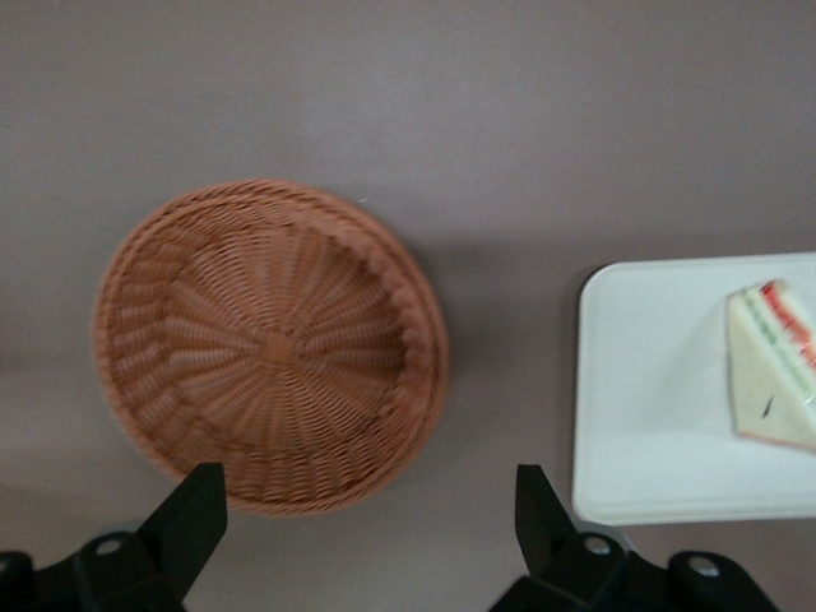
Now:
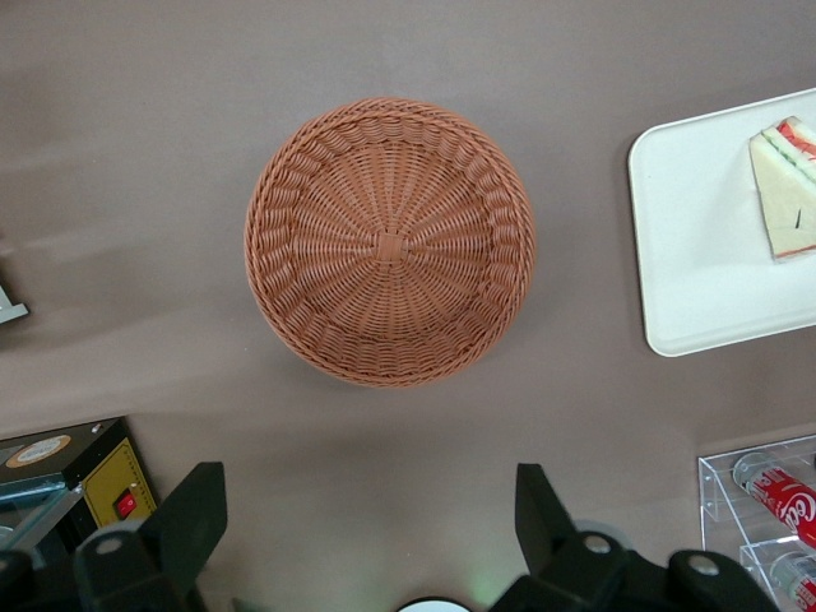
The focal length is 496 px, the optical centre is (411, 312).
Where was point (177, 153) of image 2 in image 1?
[42, 192]
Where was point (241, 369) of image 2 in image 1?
[92, 449]
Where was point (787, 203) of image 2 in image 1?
[759, 383]
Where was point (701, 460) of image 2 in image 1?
out of view
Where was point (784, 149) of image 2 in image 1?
[765, 319]
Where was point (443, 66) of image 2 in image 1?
[375, 149]
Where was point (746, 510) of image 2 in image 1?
out of view
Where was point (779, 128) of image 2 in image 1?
[764, 290]
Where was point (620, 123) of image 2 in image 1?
[578, 250]
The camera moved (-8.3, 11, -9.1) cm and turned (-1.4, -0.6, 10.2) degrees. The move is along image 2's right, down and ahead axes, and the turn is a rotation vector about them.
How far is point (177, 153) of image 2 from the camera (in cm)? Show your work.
Same point in image 1: (42, 192)
Lens distortion: small
With the camera's turn undone = (42, 192) rotated by (1.4, 0.6, -10.2) degrees = (32, 247)
Shift in x = 32 - 177 = -145 px
Pixels from centre = 32 - 411 = -379 px
Depth = (focal length * move right - pixels from centre * move ahead) / shift = (496 * (-8.3) - (-379) * (-9.1)) / (-145) = (-4116.8 - 3448.9) / (-145) = -7565.7 / (-145) = 52.2 cm
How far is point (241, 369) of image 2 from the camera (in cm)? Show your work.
Same point in image 1: (92, 449)
Lens distortion: small
With the camera's turn undone = (92, 449) rotated by (1.4, 0.6, -10.2) degrees = (129, 488)
Shift in y = 488 - 369 = 119 px
Pixels from centre = 488 - 312 = 176 px
Depth = (focal length * move down - pixels from centre * move ahead) / shift = (496 * 11 - 176 * (-9.1)) / 119 = (5456 - (-1601.6)) / 119 = 7057.6 / 119 = 59.3 cm
